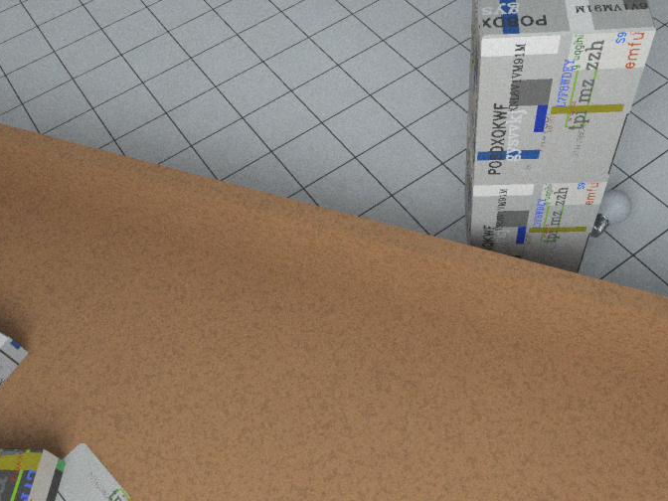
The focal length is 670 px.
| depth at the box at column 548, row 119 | 0.317 meters |
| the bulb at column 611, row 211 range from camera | 0.435 meters |
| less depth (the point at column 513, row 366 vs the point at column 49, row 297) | the point at column 513, row 366 |
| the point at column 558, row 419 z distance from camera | 0.382 meters |
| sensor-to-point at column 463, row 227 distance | 0.467 meters |
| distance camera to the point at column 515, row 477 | 0.368 meters |
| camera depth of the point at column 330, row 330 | 0.434 meters |
